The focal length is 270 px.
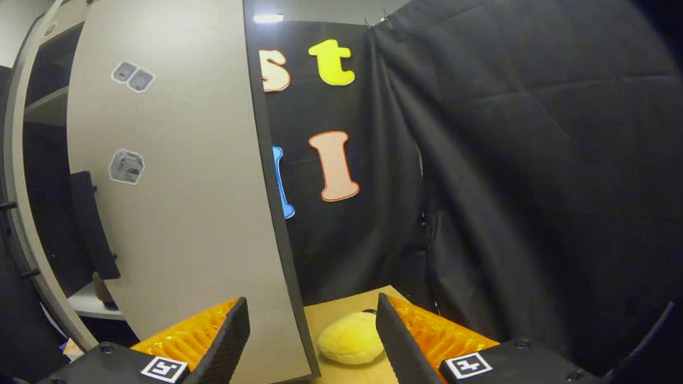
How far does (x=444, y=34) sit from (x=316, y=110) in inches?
25.91

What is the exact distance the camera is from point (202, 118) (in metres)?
0.263

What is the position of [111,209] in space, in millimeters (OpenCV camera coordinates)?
(-273, 24, 224)

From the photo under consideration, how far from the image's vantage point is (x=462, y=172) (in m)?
0.858

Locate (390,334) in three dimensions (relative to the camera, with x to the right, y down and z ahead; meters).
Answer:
(0.028, 0.085, 0.118)

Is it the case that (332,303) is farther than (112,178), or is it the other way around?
(332,303)

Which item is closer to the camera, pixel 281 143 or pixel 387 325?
pixel 387 325

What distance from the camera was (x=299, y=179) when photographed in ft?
3.292

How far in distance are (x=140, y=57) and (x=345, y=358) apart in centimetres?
75.4

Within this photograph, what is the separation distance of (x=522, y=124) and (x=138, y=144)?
0.873m

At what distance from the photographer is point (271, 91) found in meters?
0.978

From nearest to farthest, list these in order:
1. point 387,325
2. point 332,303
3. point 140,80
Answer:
point 387,325 → point 140,80 → point 332,303

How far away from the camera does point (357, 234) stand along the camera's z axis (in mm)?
1104

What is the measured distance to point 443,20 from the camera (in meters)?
0.769

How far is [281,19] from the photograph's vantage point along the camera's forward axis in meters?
1.031

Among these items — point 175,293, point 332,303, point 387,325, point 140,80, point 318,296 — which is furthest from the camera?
point 318,296

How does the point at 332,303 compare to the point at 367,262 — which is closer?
the point at 332,303

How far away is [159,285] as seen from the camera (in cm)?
25.7

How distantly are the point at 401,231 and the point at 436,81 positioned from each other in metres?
0.712

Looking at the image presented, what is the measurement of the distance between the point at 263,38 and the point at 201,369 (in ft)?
4.259

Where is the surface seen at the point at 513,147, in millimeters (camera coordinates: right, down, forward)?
(522, -147, 654)

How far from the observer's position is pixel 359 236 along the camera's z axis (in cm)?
110.6

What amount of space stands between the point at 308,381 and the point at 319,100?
1126 millimetres
